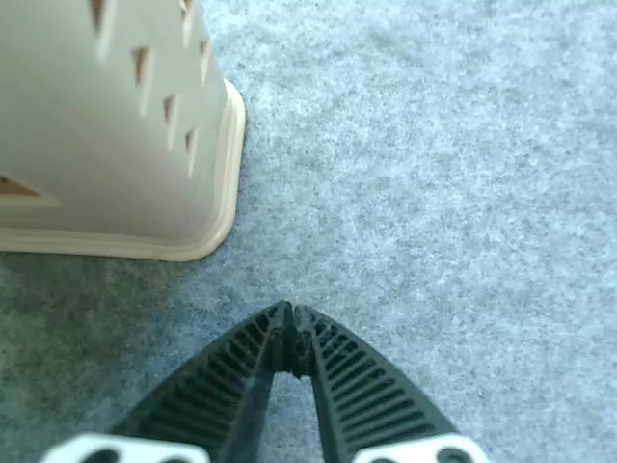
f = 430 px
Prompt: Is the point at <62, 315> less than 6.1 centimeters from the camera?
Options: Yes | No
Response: No

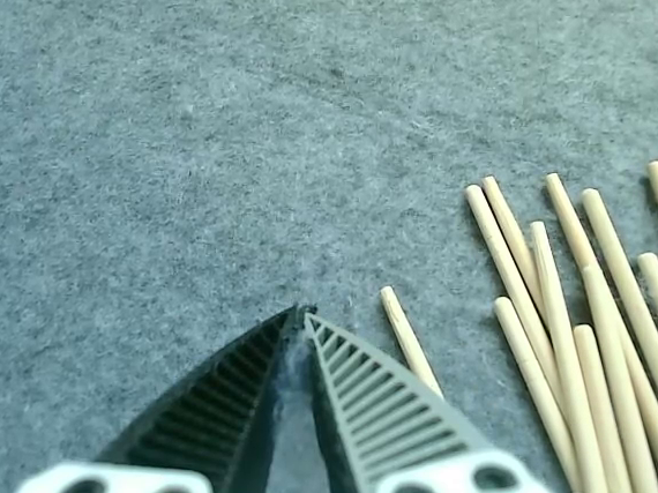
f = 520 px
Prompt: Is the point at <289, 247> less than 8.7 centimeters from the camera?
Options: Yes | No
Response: No

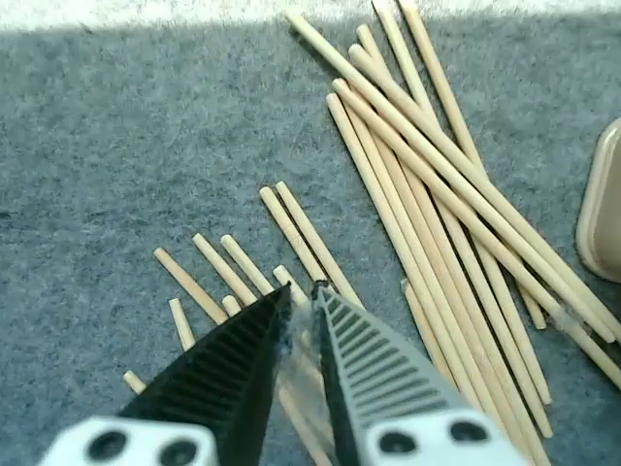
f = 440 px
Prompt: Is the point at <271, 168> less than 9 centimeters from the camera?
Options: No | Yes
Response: No

